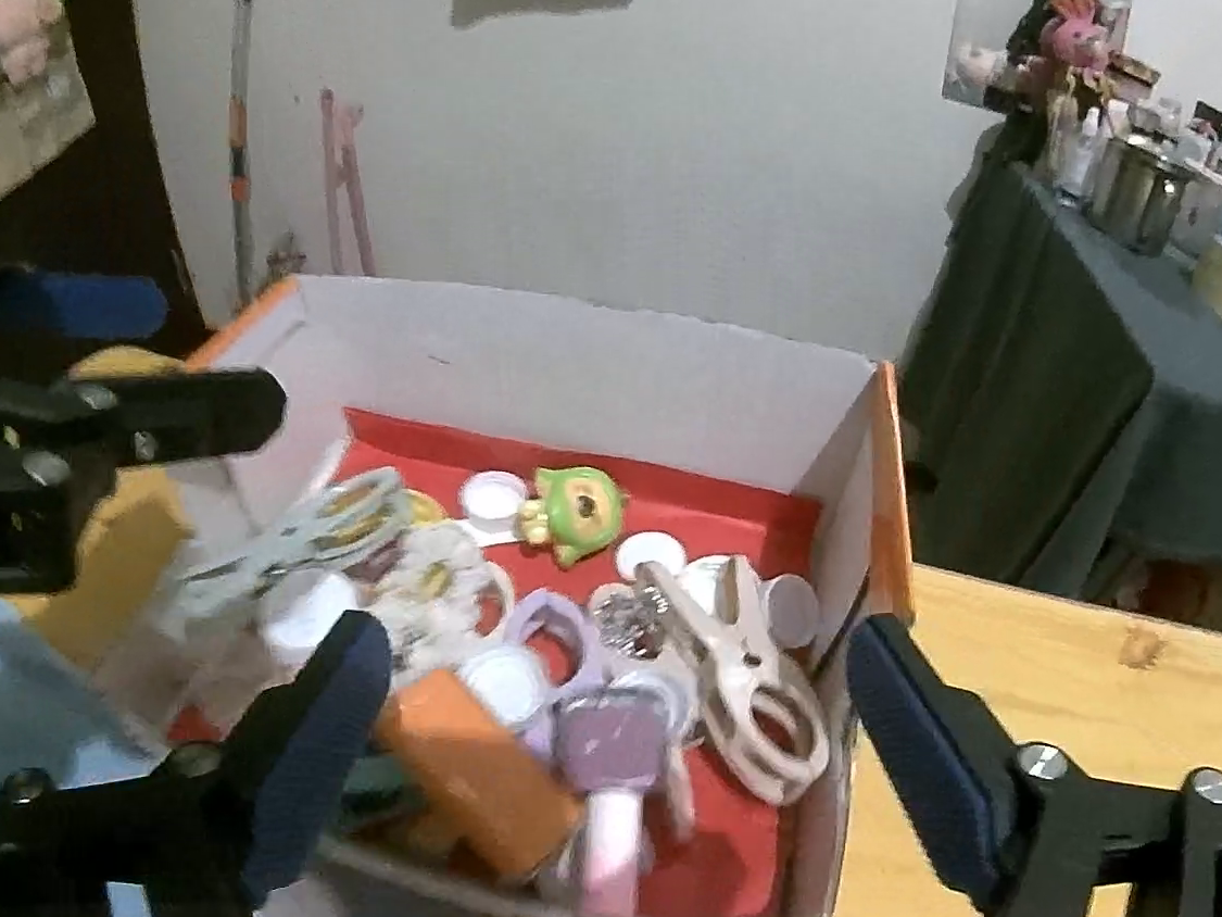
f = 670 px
the green toy @ (574, 510) width estimate	1.8in
